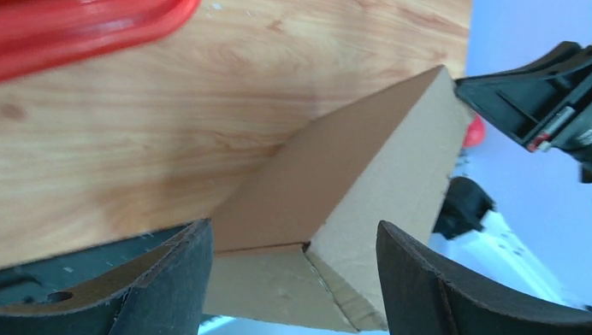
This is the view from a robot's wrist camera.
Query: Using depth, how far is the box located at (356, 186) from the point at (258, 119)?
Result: 0.230 metres
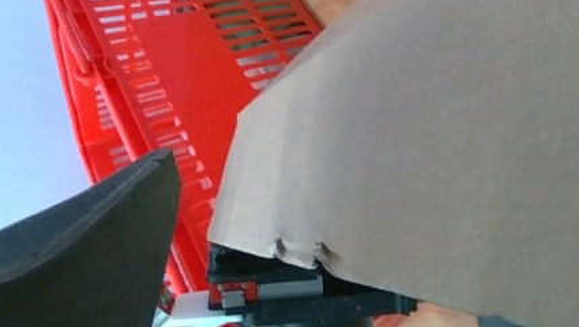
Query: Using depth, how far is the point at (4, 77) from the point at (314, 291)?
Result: 0.670 metres
